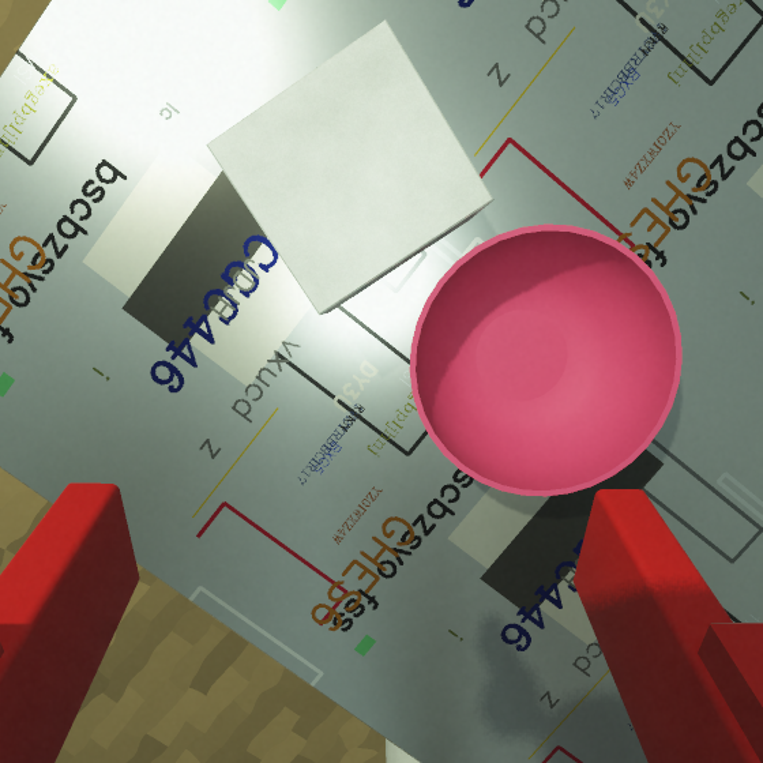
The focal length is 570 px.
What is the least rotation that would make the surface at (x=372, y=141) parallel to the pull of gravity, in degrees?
90 deg.
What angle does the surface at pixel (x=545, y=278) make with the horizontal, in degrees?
41 deg.
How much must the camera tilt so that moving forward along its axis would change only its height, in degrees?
8 deg.
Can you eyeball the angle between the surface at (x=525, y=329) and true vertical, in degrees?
90 deg.
